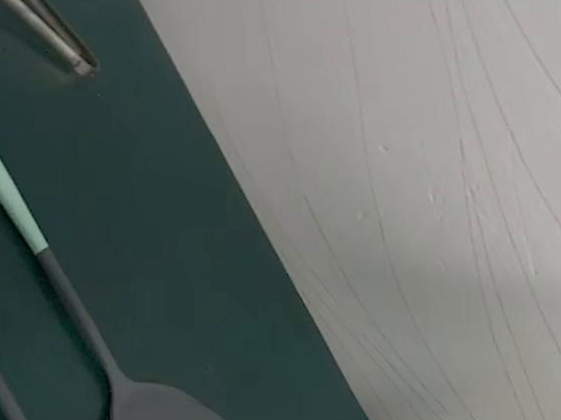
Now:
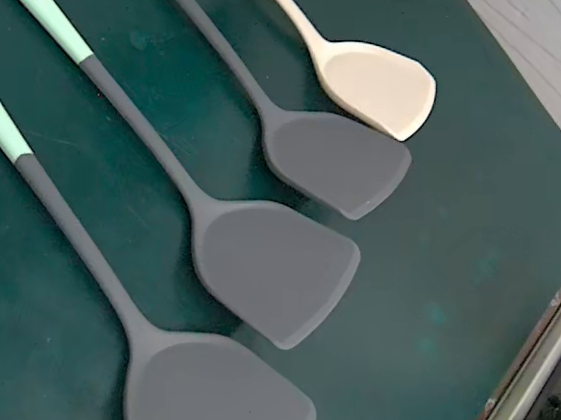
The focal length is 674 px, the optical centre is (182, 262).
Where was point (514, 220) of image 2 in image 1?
out of view
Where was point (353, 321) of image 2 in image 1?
out of view
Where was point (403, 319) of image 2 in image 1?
out of view
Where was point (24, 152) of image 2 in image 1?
out of view
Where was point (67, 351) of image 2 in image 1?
out of view
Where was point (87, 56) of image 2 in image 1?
out of view
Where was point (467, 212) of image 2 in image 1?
out of view
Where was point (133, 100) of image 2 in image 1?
out of view
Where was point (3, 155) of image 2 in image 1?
out of view
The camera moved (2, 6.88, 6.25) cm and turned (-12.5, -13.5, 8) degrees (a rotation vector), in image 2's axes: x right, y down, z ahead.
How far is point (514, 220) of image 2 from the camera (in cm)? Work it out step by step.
Match in image 1: out of view, so can't triangulate
Depth by eye ~ 57.8 cm
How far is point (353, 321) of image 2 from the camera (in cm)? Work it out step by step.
Match in image 1: out of view, so can't triangulate
Depth by eye ~ 45.3 cm
